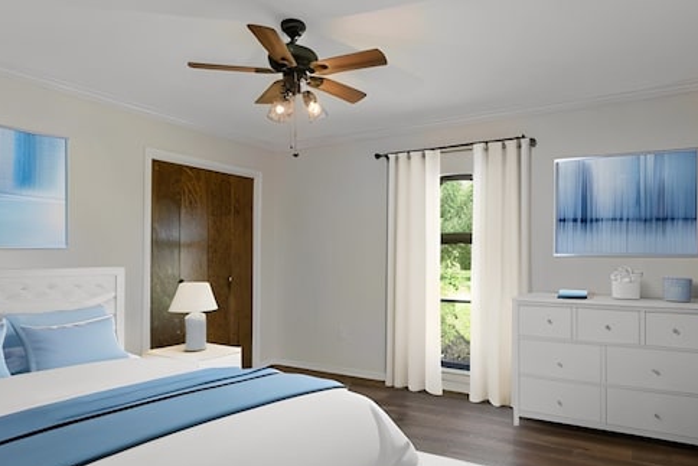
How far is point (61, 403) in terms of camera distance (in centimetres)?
216

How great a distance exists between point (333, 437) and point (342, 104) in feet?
9.21

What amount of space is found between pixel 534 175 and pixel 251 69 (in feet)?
8.30

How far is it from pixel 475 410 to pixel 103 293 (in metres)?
3.06

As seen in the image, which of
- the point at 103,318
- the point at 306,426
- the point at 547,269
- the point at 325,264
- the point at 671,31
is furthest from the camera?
the point at 325,264

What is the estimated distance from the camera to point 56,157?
12.1ft

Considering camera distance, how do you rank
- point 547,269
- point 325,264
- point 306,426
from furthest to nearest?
point 325,264, point 547,269, point 306,426

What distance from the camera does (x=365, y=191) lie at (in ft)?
16.4

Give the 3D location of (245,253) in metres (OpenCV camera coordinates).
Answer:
(-1.09, 0.22, 5.28)

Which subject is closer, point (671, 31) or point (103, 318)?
point (671, 31)

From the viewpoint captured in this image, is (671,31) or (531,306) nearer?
(671,31)

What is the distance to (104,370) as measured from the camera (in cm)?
283

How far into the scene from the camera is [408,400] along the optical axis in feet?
13.6

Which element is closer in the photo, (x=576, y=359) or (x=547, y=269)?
(x=576, y=359)

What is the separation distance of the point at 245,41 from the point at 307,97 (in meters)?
0.53

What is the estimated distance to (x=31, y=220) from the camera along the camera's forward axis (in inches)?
139

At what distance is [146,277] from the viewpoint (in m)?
4.22

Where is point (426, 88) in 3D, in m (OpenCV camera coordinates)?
(0.58, -1.07, 3.67)

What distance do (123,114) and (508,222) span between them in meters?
3.29

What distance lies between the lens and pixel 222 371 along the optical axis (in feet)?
9.35

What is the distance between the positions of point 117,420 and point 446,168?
348 centimetres

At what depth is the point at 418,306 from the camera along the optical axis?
451 cm

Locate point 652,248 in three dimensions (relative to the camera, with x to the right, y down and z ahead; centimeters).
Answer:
(230, 12, 356)
